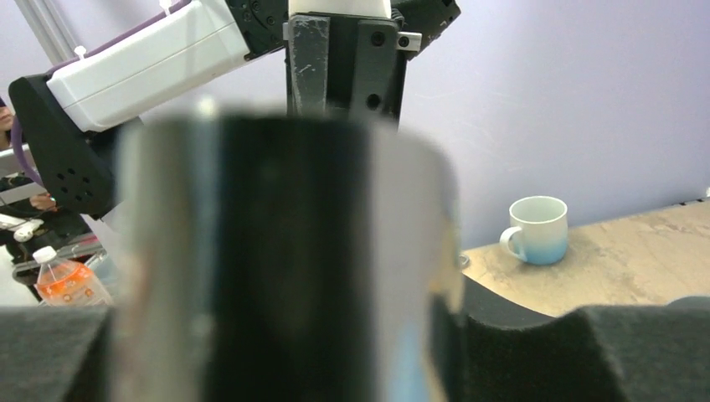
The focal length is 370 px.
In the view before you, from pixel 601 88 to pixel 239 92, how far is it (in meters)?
0.613

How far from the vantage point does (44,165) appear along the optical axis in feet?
1.077

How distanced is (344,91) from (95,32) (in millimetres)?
586

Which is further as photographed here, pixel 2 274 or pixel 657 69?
pixel 2 274

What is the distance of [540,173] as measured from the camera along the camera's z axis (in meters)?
0.678

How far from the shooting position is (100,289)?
2.339ft

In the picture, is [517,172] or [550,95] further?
[517,172]

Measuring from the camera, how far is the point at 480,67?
1.955ft

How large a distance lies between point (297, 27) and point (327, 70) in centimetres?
2.6

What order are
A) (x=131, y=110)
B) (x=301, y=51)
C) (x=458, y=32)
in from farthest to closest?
(x=458, y=32)
(x=131, y=110)
(x=301, y=51)

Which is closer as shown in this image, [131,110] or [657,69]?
[131,110]

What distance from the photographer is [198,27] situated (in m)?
0.278

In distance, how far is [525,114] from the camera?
630mm

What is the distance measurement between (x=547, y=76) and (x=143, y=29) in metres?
0.583

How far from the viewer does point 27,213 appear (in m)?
1.318

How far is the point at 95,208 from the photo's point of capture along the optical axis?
0.345m

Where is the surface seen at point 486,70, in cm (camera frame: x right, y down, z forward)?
(20.7, -22.5, 59.8)

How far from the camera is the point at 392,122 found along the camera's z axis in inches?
8.99

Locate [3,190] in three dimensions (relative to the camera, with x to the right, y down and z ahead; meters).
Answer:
(-1.249, -0.058, 1.254)

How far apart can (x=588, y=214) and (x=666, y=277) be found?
21.6 centimetres

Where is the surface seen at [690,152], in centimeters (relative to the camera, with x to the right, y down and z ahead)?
(60.1, -9.9, 65.7)

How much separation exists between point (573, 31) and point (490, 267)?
1.331 feet

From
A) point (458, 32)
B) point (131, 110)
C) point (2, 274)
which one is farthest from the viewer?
point (2, 274)
